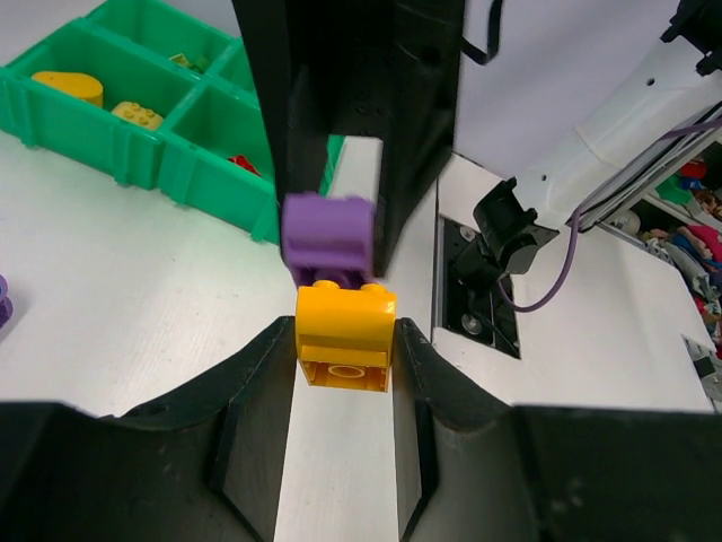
Compared with the spot at pixel (282,157), is the spot at pixel (438,291) farther from the camera? Return JSON.
Answer: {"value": true}
How distant is the spot at pixel (573,131) from the spot at pixel (642,158)? Report lengths in cm. Return JSON.
Answer: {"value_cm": 32.2}
At what distance from the camera does the spot at pixel (60,128) appear? Report lengths in cm. Return JSON.
Answer: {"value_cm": 40.3}
The spot at pixel (642,158) vs the spot at pixel (692,232): is the first one nearer the camera? Return JSON.
Answer: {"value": true}
38 centimetres — is the spot at pixel (299,41) closer than that to the camera? Return JSON.
Answer: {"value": true}
